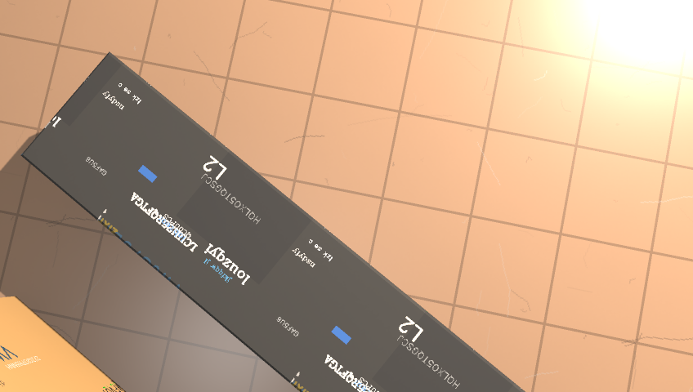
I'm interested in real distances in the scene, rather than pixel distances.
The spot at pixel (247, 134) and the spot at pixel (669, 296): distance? Around 16.5 cm, point to point.
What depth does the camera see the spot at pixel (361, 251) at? Its depth is about 25.5 cm.
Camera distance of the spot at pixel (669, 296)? Roughly 25.1 cm.
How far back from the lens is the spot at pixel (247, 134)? Approximately 26.1 cm.
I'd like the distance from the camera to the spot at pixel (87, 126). Looks like 22.5 cm.
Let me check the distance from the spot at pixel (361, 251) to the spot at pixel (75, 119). Around 10.8 cm, point to point.
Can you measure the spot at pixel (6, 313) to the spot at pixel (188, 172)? Somewhere around 8.3 cm.
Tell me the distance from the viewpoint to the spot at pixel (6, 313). The spot at pixel (6, 313) sits about 23.8 cm away.
